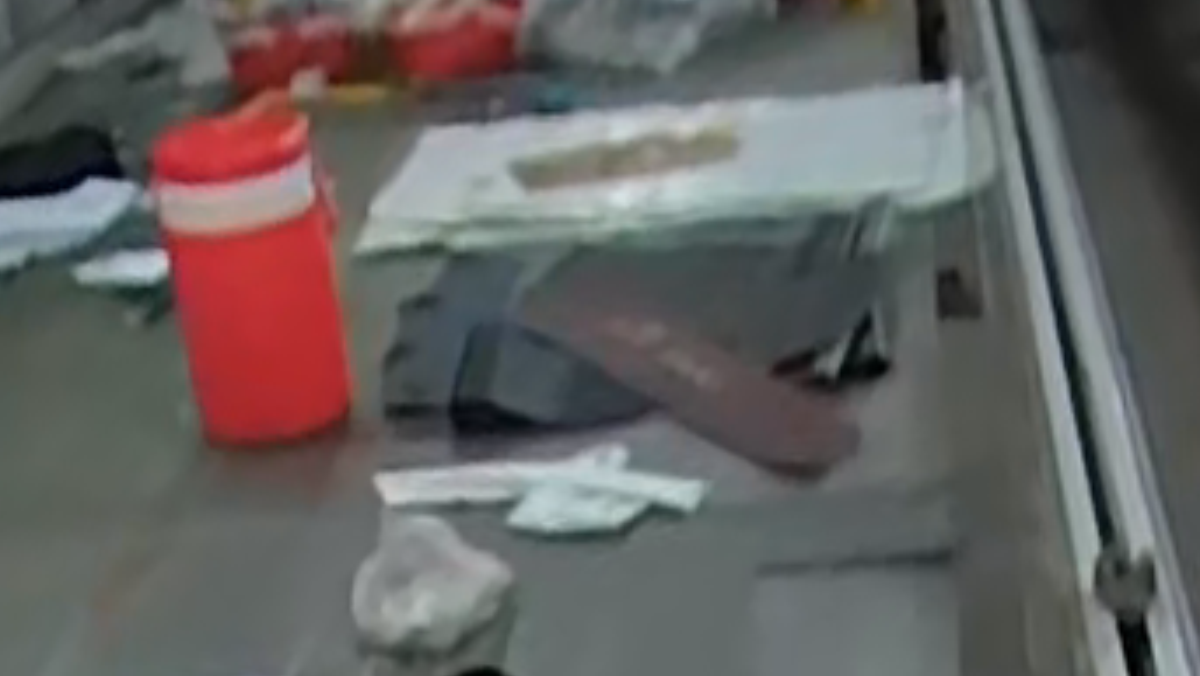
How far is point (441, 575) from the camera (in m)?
1.452
